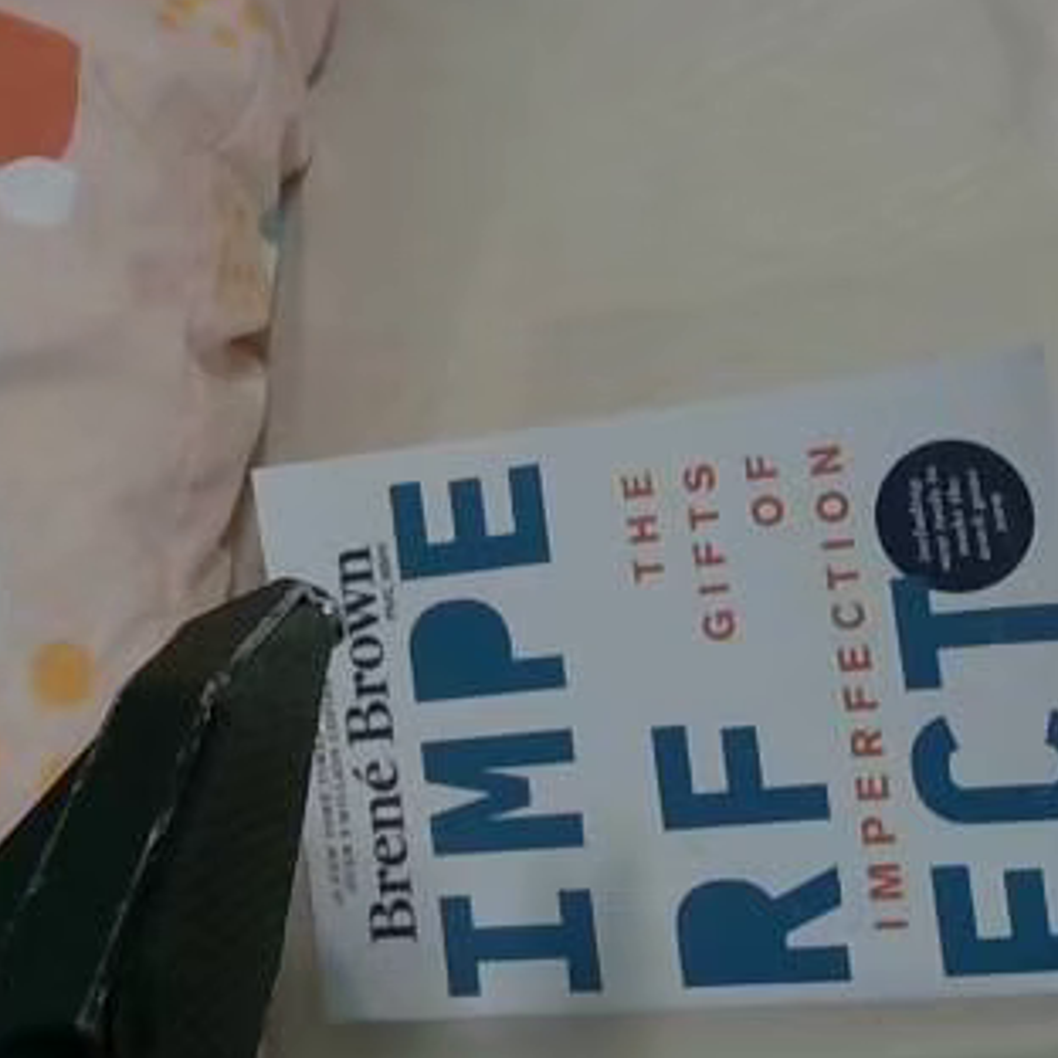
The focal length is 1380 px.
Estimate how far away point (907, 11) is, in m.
0.48
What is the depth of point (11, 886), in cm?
7.3
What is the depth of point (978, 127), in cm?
44.3
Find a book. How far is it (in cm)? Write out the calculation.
Pixel: (696, 703)
Opposite edges: (655, 410), (749, 1006)
Apparent size = √((749 − 655)² + (1006 − 410)²) = 603 px
Actual size ≈ 14.6 cm
Distance = focal length × actual size ÷ apparent size = 1380 × 14.6 ÷ 603 = 33.4 cm
